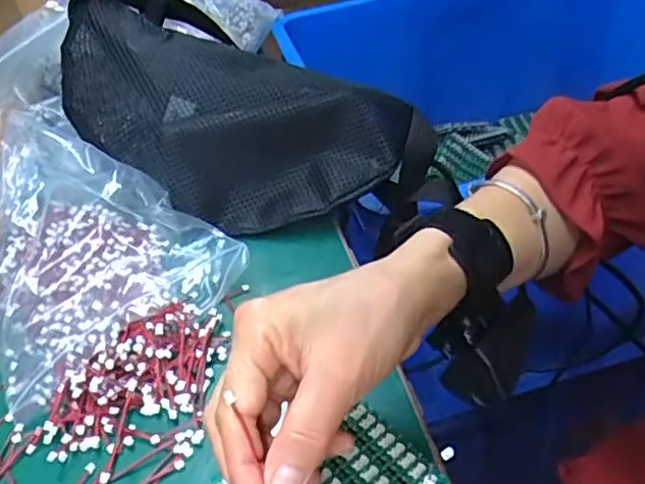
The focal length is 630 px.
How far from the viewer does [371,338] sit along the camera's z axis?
26.2 cm

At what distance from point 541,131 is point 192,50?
0.881 feet

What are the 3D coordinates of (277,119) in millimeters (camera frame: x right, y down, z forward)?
(-33, -89, 459)

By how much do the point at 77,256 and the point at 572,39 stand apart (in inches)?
43.50

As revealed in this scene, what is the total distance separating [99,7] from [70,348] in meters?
0.276

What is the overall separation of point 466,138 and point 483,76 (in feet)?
1.164

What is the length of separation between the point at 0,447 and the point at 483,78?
3.778 ft

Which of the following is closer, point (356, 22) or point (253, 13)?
point (253, 13)

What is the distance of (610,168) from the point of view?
13.36 inches

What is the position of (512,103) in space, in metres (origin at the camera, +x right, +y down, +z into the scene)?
(0.431, -0.315, 1.417)

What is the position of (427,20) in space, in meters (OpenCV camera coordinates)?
(0.173, -0.365, 1.029)

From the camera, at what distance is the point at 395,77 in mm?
1218

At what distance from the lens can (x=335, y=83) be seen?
0.467 m

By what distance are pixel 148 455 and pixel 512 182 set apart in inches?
9.68

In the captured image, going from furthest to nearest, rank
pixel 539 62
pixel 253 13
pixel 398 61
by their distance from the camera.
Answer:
pixel 539 62, pixel 398 61, pixel 253 13

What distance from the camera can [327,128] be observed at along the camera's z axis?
0.459 meters

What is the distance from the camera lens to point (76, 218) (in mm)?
462

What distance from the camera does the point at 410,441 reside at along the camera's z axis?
0.324 meters

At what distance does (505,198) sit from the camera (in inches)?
13.04

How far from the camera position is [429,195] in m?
0.470

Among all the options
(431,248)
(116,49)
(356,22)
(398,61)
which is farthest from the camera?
(398,61)

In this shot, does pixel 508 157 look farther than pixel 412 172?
No

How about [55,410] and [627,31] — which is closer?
[55,410]
